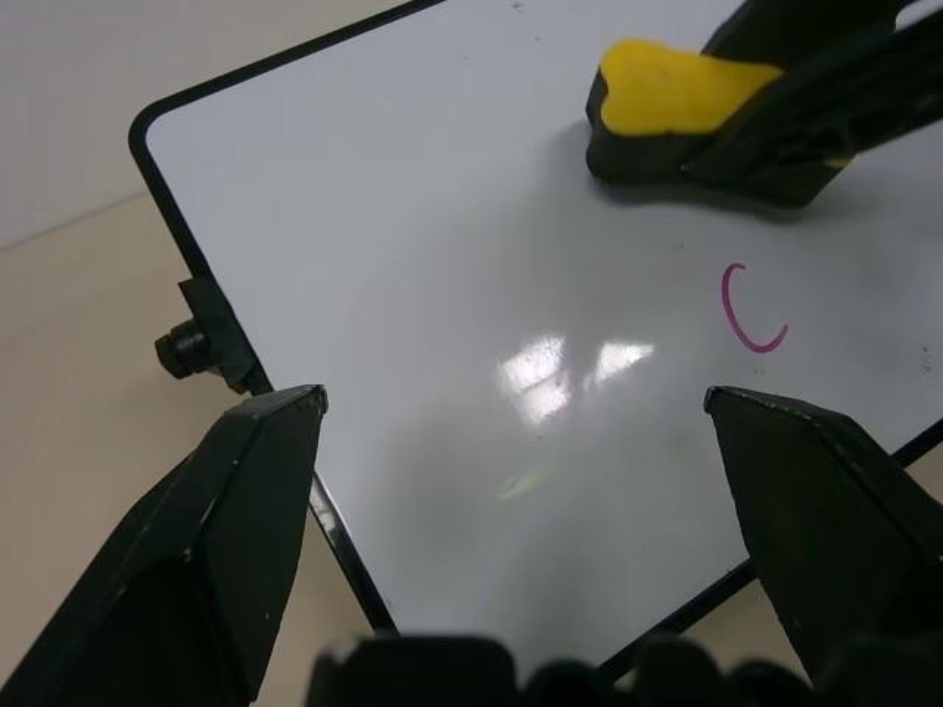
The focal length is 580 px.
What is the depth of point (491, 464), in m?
0.15
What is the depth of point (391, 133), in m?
0.18
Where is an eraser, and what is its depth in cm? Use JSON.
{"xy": [669, 96], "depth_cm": 15.0}
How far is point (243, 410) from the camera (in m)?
0.08
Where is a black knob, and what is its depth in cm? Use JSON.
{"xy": [190, 348], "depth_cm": 14.9}
